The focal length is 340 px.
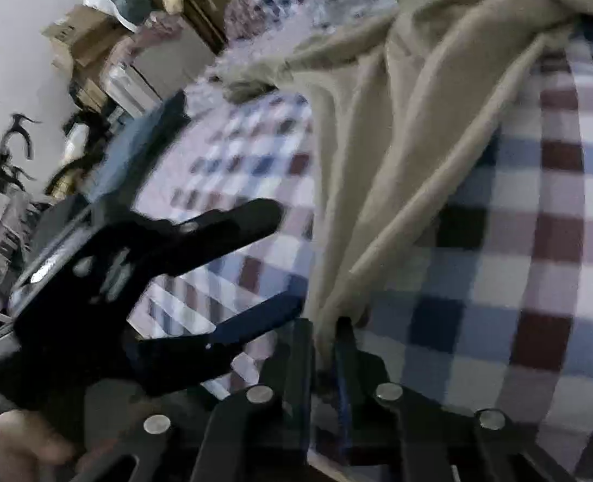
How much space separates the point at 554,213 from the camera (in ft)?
0.399

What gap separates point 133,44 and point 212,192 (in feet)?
3.933

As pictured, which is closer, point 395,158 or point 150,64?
point 395,158

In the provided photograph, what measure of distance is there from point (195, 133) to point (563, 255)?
492 millimetres

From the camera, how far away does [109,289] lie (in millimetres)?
118

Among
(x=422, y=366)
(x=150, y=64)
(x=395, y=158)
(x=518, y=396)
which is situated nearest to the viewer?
(x=518, y=396)

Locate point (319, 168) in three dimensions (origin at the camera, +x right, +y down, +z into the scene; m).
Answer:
(0.016, -0.051, 0.232)

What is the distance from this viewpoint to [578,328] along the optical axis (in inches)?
3.77

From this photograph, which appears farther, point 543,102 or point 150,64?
point 150,64

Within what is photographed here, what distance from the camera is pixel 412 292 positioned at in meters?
0.154

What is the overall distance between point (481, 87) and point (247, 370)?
237 millimetres

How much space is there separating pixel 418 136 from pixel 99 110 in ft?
6.285

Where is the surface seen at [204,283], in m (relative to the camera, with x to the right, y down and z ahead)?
(-0.086, 0.039, 0.300)

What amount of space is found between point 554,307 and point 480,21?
0.622 ft

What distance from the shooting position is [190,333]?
31.4 cm

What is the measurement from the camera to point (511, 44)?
6.69 inches

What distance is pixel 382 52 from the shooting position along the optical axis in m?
0.277

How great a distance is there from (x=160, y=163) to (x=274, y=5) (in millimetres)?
699

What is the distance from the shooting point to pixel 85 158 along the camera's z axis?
136.0 cm

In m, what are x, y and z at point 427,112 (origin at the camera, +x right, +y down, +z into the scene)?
(0.069, -0.069, 0.159)

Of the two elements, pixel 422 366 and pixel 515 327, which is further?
pixel 422 366

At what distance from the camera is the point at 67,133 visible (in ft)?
4.934

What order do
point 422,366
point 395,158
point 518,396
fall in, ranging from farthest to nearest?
point 395,158 > point 422,366 > point 518,396
